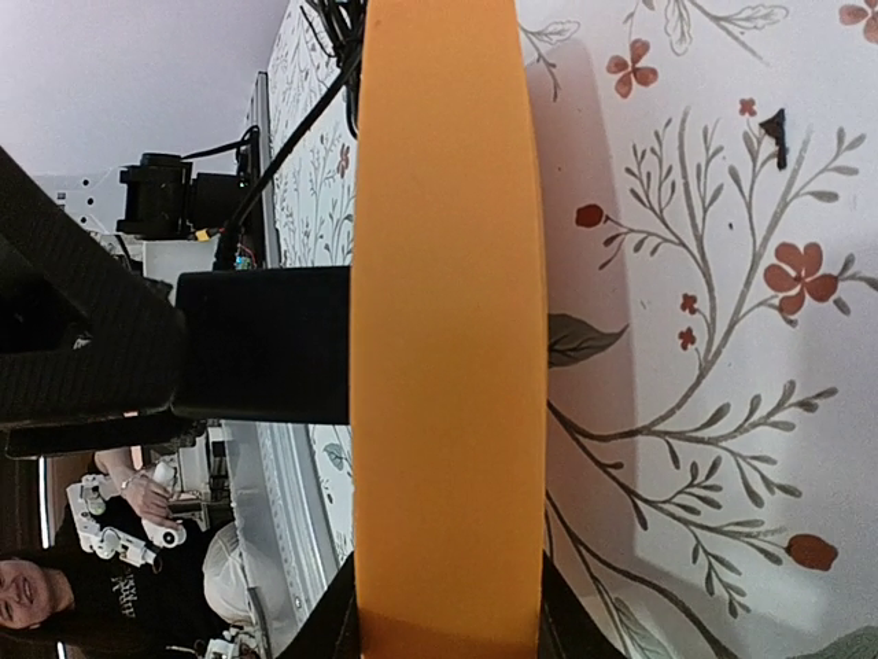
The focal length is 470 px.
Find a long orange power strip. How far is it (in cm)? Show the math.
Pixel: (449, 268)
Opposite edges: (351, 329), (545, 329)
Apparent size = 545 - 351 = 194 px
Physical size ≈ 3.1 cm
Depth = focal length × physical size / apparent size = 470 × 3.1 / 194 = 7.5 cm
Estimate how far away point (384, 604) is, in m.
0.070
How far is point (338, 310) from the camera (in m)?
0.095
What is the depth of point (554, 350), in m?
0.110
